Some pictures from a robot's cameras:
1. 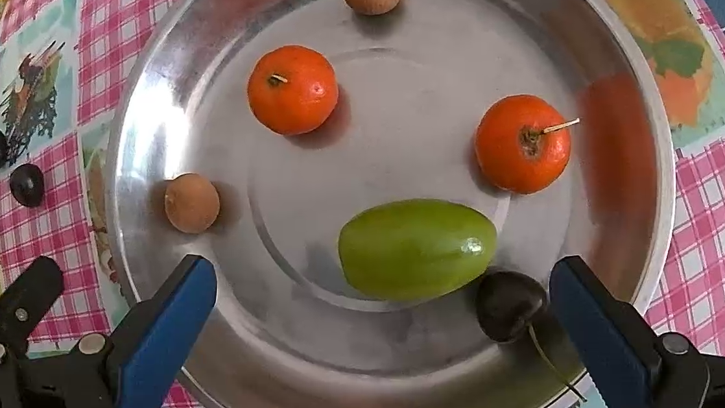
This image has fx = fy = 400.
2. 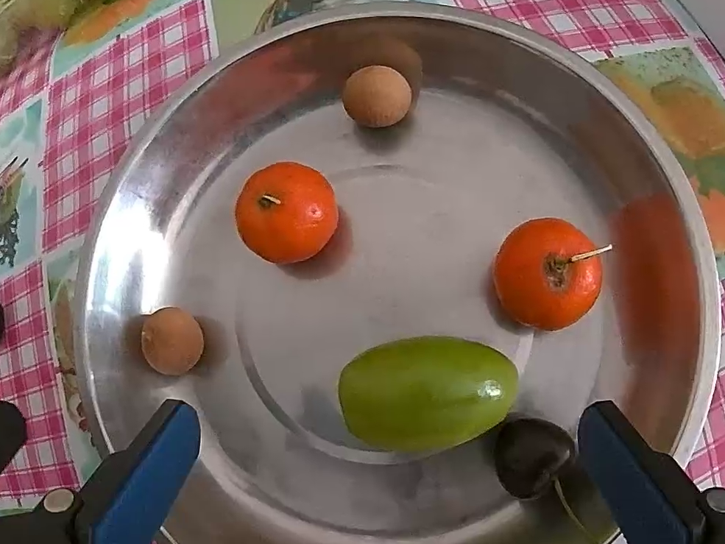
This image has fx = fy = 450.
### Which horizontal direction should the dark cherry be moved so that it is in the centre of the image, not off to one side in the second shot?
Left

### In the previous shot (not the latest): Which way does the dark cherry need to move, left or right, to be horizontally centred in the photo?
Left

